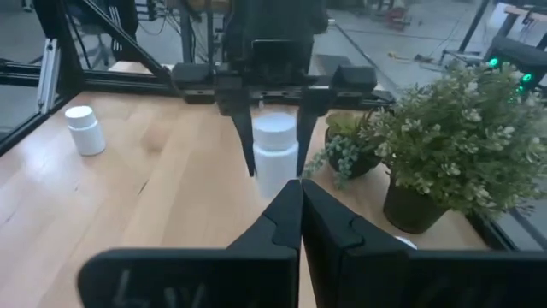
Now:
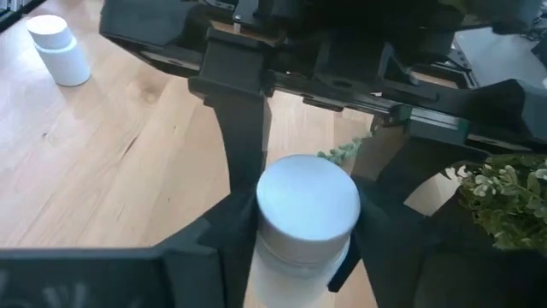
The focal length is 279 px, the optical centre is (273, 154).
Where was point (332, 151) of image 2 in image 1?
hidden
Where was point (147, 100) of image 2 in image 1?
[151, 156]
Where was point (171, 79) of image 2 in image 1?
[169, 138]
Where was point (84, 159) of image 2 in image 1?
[108, 201]
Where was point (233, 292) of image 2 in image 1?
on the gripper
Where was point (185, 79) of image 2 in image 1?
[179, 139]
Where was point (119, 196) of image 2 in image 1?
[138, 221]
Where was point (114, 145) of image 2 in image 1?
[130, 188]
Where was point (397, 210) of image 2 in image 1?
on the gripper
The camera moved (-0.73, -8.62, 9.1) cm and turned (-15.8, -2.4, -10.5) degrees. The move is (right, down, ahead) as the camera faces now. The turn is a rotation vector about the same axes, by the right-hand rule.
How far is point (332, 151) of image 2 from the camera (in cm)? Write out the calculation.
In image 1: hidden, so can't triangulate
Estimated depth ≈ 34.3 cm
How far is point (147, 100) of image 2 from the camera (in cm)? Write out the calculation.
In image 1: (151, 156)
Lens distortion: small
With the camera's turn undone = (151, 156) rotated by (15.8, 2.4, 10.5) degrees = (168, 56)
Disparity in y = 56 - 100 = -44 px
Pixels from centre = 56 - 154 = -98 px
Depth = (focal length × move down - pixels from centre × move ahead) / disparity = (279 × (-8.62) - (-98) × 9.1) / (-44) = (-2404.98 - (-891.8)) / (-44) = -1513.18 / (-44) = 34.4 cm
